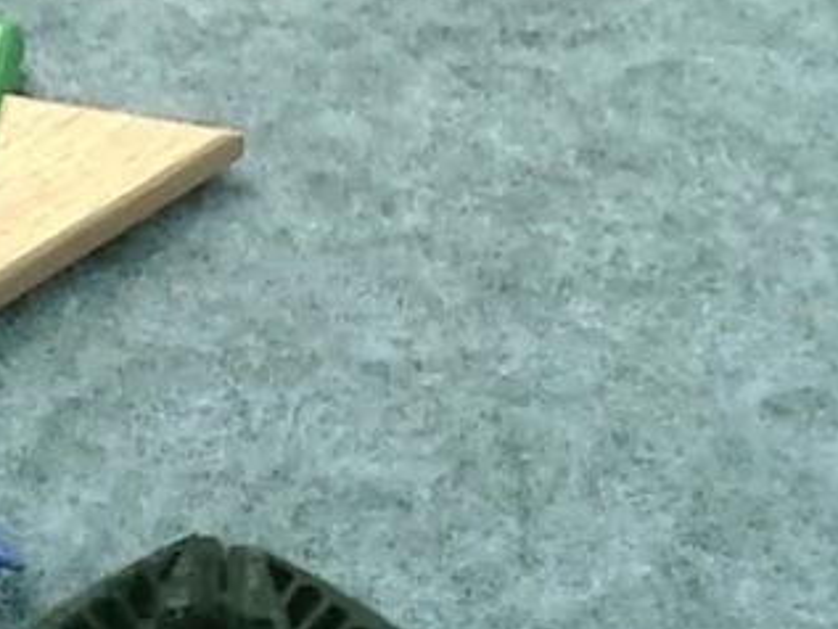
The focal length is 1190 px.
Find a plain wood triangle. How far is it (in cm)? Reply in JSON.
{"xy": [72, 173], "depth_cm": 16.5}
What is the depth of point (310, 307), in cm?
17.2
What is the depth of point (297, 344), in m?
0.170
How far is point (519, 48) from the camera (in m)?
0.187
